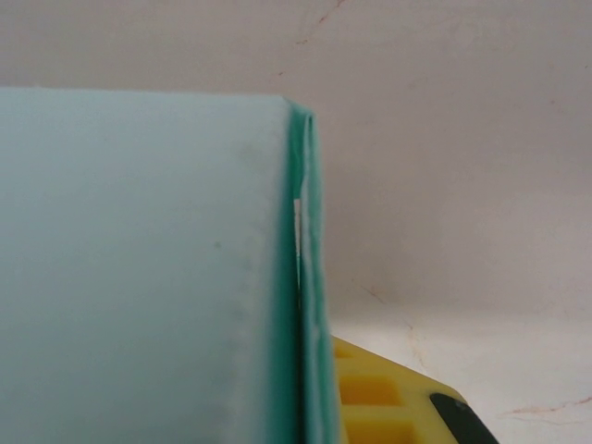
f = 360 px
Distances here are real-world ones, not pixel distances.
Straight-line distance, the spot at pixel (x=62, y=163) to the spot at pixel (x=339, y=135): 3.8 inches.
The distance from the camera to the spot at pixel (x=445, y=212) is 4.7 inches.
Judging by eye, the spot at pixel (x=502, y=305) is 4.7 inches from the camera.
